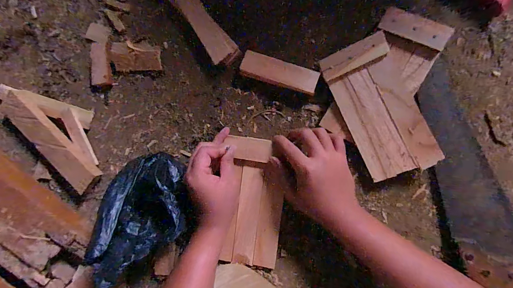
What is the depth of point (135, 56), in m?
0.47
